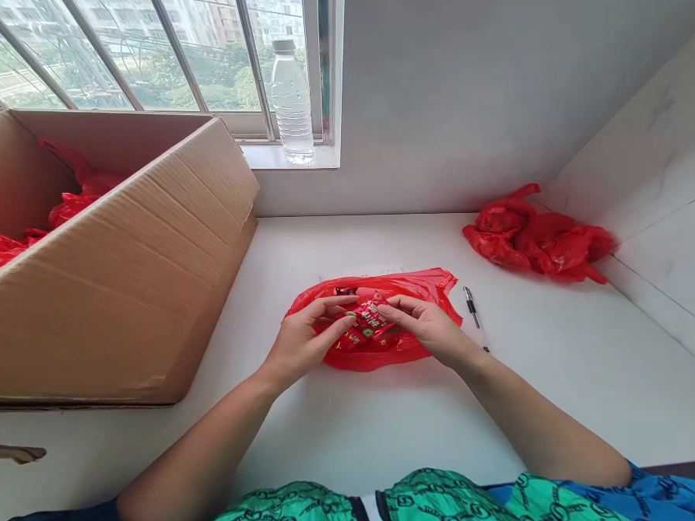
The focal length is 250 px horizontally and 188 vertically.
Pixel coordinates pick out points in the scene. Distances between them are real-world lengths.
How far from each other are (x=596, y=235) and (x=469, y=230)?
230 millimetres

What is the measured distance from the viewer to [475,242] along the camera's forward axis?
1.730ft

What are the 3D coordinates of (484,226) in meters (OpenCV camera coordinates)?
(0.302, -0.099, 0.542)

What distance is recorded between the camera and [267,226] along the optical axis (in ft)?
1.919

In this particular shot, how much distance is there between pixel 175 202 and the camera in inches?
9.92

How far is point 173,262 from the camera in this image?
244 mm

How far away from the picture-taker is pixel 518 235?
560 mm

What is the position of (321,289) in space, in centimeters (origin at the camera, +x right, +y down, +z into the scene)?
(-3.9, 5.8, 37.0)

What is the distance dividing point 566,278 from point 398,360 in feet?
1.355

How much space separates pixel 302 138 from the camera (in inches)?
18.03

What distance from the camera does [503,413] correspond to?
272 millimetres

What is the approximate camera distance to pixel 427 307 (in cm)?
31.5

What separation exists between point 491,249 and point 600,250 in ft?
0.752

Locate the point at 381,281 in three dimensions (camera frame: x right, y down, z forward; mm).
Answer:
(53, 43, 388)

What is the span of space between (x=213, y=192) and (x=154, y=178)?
0.276ft

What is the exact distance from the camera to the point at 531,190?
1.936 ft
